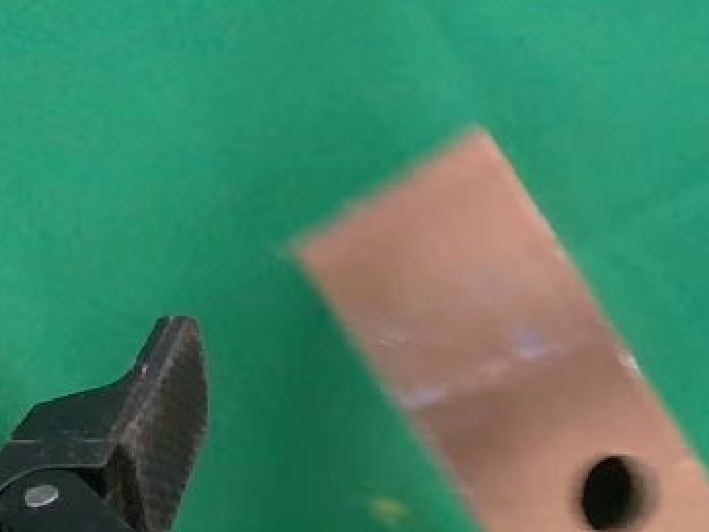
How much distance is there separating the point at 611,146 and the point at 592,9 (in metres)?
0.072

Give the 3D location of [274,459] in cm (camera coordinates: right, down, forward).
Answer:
(-3.9, 9.7, 45.0)

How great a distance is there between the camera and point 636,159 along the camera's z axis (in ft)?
1.505

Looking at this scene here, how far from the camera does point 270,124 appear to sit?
0.449 m

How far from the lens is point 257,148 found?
0.449m

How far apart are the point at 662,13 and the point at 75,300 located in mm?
331

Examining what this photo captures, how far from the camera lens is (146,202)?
0.446 metres

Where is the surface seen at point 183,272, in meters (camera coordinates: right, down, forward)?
(-0.082, 0.003, 0.447)

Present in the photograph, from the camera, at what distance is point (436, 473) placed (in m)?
0.453

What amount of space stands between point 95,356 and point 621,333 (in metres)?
0.266

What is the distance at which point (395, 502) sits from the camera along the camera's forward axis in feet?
1.485

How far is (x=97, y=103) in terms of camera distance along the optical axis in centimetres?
44.5

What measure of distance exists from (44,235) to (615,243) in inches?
11.22

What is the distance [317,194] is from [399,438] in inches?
5.12

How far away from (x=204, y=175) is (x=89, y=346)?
100mm

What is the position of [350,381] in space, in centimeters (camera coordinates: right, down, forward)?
(-0.1, 5.8, 45.0)

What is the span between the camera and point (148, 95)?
44.6cm

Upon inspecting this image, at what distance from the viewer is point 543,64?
45.6 centimetres
